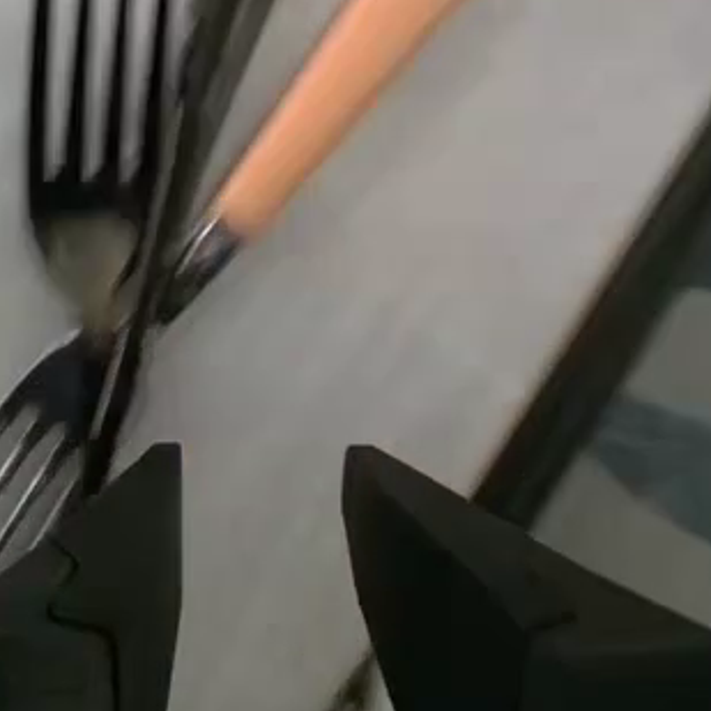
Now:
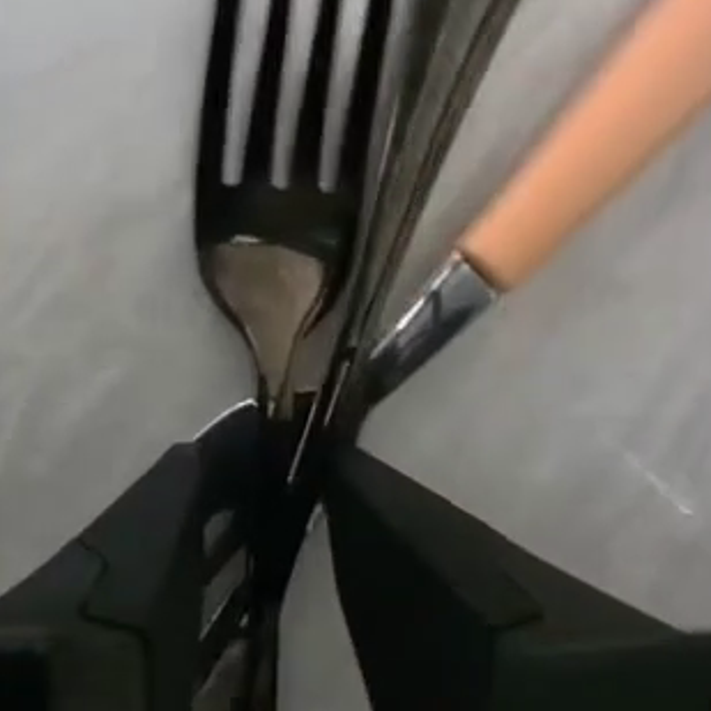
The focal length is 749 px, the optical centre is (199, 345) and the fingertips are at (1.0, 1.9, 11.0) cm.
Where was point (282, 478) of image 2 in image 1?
[95, 395]
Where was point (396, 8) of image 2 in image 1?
[174, 7]
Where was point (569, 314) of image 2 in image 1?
[305, 252]
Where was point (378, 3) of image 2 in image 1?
[161, 5]
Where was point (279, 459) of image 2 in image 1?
[98, 381]
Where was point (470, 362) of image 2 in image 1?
[232, 297]
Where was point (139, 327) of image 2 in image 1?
out of view
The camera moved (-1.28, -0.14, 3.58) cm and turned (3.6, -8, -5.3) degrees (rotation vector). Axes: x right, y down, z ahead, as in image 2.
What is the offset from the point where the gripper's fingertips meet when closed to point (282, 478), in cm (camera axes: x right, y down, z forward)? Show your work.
Same point in image 1: (95, 395)
Lens distortion: small
Without the rotation = (95, 395) rotated by (-3.6, 8, 5.3) degrees = (194, 437)
Parallax in x = 194 − 282 = -88 px
Pixels from centre = 194 − 199 = -5 px
Depth = (focal length × move right − pixels from centre × move ahead) ÷ parallax = (749 × (-1.28) − (-5) × 3.58) ÷ (-88) = (-958.72 − (-17.9)) ÷ (-88) = -940.82 ÷ (-88) = 10.7 cm
Right of the camera = (x − centre x) × depth ÷ focal length = (282 − 199) × 10.7 ÷ 749 = 1.2 cm
Down from the camera = (y − centre y) × depth ÷ focal length = (478 − 345) × 10.7 ÷ 749 = 1.9 cm
From the fingertips = (right, down, depth) − fingertips = (1.2, 1.9, 10.7) − (1.0, 1.9, 11.0) = (0.2, 0.0, -0.3) cm
Between the fingers? yes
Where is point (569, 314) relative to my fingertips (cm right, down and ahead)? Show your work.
Same point in image 1: (305, 252)
Lens distortion: small
Without the rotation = (305, 252) rotated by (-3.6, 8, 5.3) degrees = (420, 313)
Parallax in x = 420 − 569 = -149 px
Pixels from centre = 420 − 199 = 221 px
Depth = (focal length × move right − pixels from centre × move ahead) ÷ parallax = (749 × (-1.28) − 221 × 3.58) ÷ (-149) = (-958.72 − 791.18) ÷ (-149) = -1749.9 ÷ (-149) = 11.7 cm
Right of the camera = (x − centre x) × depth ÷ focal length = (569 − 199) × 11.7 ÷ 749 = 5.8 cm
Down from the camera = (y − centre y) × depth ÷ focal length = (314 − 345) × 11.7 ÷ 749 = -0.5 cm
From the fingertips = (right, down, depth) − fingertips = (5.8, -0.5, 11.7) − (1.0, 1.9, 11.0) = (4.8, -2.4, 0.7) cm
Between the fingers? no
